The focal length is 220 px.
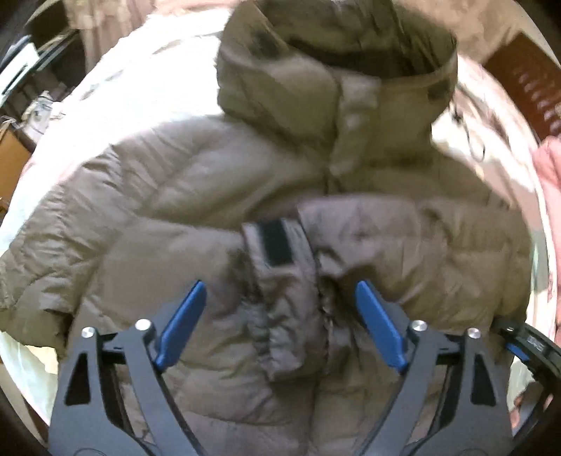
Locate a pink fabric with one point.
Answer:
[547,168]

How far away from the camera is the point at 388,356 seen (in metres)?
0.063

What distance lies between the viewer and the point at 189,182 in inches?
7.32

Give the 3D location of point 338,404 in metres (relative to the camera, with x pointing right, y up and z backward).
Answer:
(0.051, -0.160, -0.135)

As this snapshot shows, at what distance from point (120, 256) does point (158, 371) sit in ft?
0.510

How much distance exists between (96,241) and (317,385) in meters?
0.248

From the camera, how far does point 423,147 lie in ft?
0.683

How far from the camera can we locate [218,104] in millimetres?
221

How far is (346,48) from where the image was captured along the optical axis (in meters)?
0.213

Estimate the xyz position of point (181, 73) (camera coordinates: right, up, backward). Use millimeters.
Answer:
(-178, 269, -288)

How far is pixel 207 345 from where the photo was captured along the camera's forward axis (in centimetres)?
14.8

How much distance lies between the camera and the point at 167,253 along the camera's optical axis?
167 mm

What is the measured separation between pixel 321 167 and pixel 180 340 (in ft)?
0.598

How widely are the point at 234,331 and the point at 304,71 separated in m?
0.241

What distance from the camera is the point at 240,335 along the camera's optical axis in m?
0.155

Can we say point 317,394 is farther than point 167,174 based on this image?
No

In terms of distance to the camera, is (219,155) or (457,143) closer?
(219,155)

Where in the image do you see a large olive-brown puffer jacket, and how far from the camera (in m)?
(196, 196), 0.183 m

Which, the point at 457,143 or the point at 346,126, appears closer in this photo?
the point at 346,126
